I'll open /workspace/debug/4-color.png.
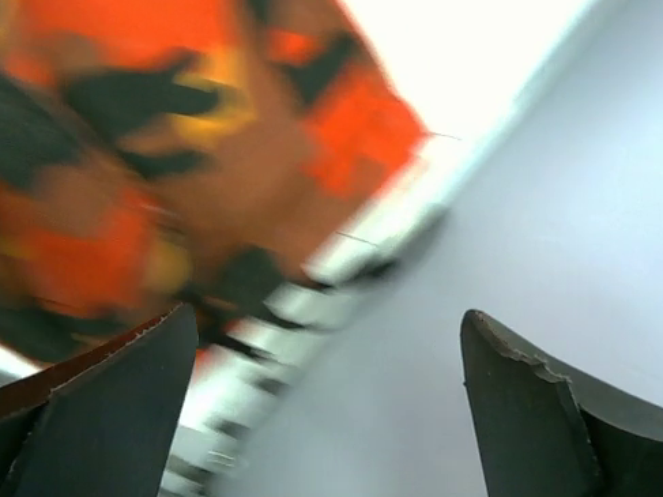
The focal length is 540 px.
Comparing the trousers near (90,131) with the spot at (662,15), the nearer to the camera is the trousers near (90,131).
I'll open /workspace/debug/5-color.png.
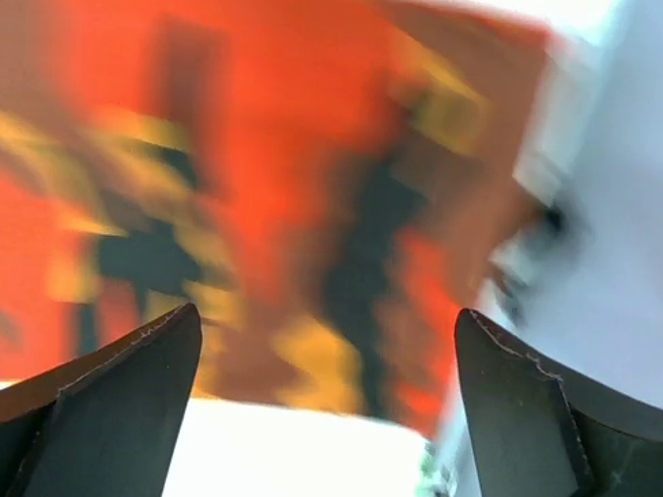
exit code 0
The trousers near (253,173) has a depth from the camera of 21.8 centimetres.
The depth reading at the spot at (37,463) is 7.2 centimetres.
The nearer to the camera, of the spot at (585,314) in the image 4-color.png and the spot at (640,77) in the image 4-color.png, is the spot at (585,314) in the image 4-color.png.
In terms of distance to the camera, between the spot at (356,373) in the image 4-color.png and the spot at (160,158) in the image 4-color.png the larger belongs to the spot at (356,373) in the image 4-color.png.
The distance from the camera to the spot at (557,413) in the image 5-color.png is 8.0 centimetres.
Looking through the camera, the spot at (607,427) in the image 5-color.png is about 7.0 centimetres away.
